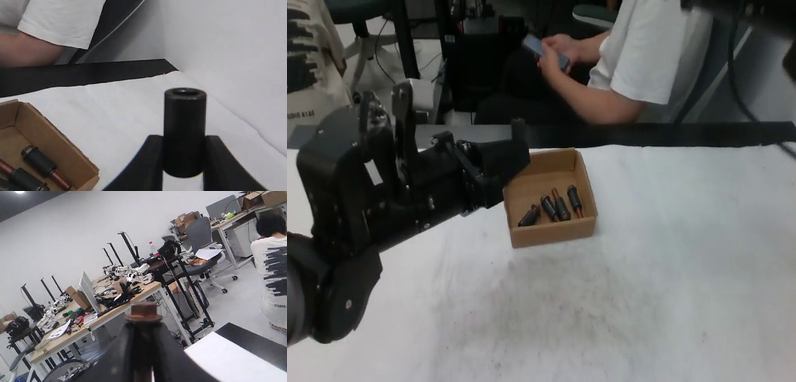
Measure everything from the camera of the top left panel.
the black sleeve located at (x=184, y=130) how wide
1.6 centimetres.
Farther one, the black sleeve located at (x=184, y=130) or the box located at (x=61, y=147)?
The box.
